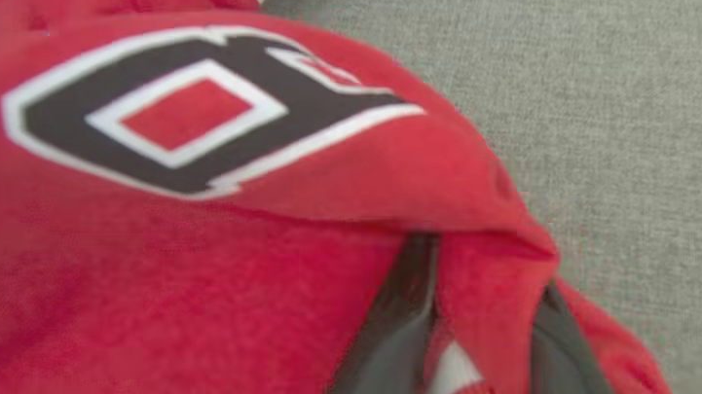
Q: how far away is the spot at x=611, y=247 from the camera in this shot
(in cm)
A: It's 9.8 centimeters away.
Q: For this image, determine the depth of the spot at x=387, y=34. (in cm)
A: Somewhere near 14.2 centimeters.
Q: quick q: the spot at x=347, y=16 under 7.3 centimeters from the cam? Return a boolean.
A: false
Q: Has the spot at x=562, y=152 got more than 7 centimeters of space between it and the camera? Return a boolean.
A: true
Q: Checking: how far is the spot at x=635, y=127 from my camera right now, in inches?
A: Estimated at 4.3 inches.
